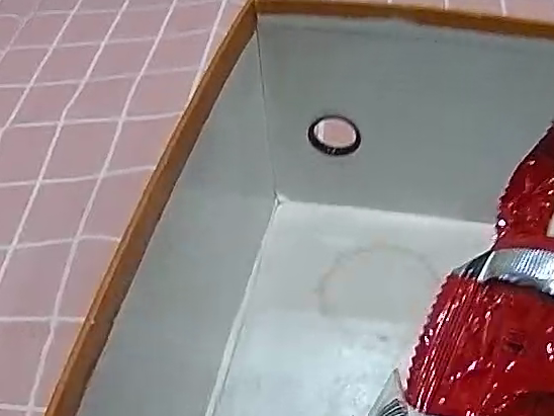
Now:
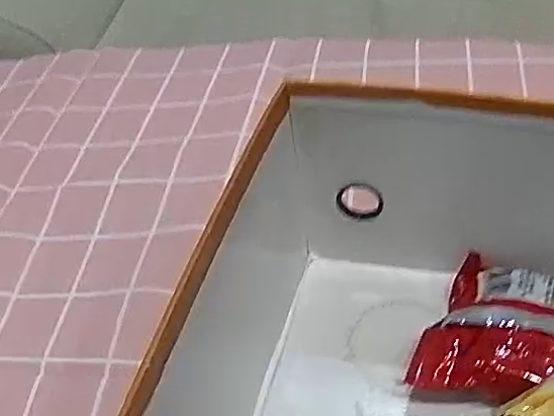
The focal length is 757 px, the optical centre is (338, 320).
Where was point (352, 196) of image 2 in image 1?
[325, 130]
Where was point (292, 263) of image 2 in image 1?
[258, 207]
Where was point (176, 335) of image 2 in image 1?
[126, 284]
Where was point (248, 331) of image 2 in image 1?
[209, 281]
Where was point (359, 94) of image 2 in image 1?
[335, 12]
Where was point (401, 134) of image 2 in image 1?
[383, 57]
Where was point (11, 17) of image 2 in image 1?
out of view
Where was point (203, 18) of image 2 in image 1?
out of view
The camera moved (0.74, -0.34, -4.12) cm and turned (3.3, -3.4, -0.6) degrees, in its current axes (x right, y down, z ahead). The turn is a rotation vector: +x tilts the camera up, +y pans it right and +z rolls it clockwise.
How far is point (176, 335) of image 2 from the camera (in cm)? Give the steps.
Match in image 1: (126, 284)
Lens distortion: too large to triangulate
Depth ≈ 24.9 cm
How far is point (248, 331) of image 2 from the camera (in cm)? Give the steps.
Match in image 1: (209, 281)
Lens distortion: small
With the camera's turn undone = (209, 281) rotated by (-3.3, 3.4, 0.6) degrees = (255, 324)
Shift in x = 255 - 248 = 7 px, too small to triangulate
Depth ≈ 32.7 cm
